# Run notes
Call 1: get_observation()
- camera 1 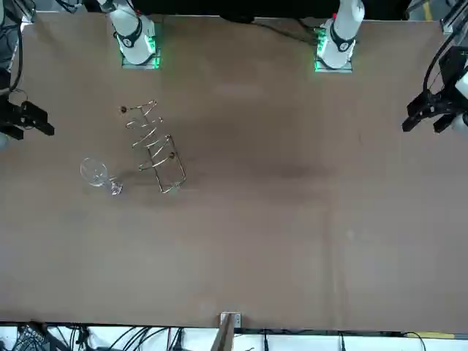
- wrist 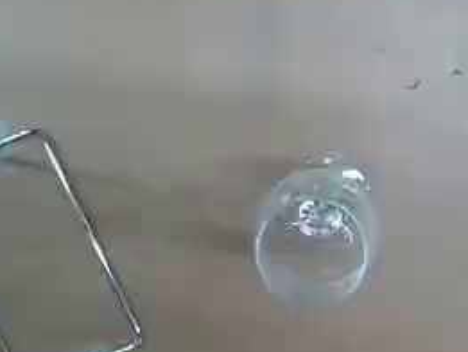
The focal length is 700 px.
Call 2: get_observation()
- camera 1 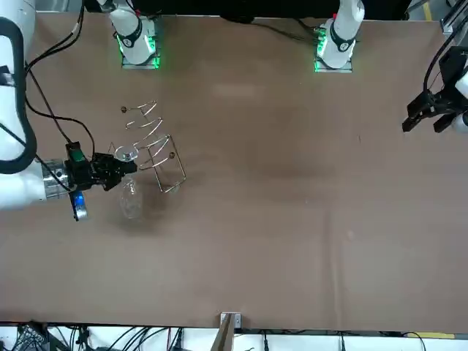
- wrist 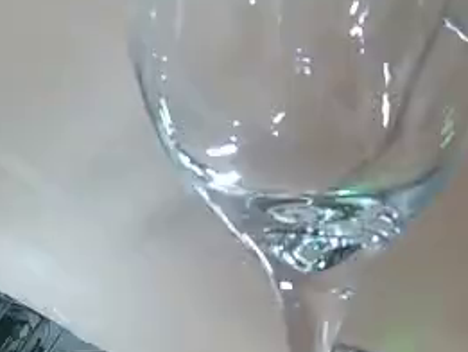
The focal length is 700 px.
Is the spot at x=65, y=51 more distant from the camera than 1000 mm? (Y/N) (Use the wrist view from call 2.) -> N.
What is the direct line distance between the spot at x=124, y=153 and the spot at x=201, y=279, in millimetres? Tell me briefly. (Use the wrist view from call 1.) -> About 120 mm, straight-line.
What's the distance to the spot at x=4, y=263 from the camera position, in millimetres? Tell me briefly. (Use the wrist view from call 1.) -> Estimated at 618 mm.
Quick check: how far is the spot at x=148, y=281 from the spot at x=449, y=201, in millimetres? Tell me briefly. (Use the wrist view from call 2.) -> Estimated: 622 mm.
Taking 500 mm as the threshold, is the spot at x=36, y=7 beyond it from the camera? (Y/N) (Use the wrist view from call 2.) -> Y.
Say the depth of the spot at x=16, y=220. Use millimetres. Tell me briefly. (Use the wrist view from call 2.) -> Close to 1115 mm.
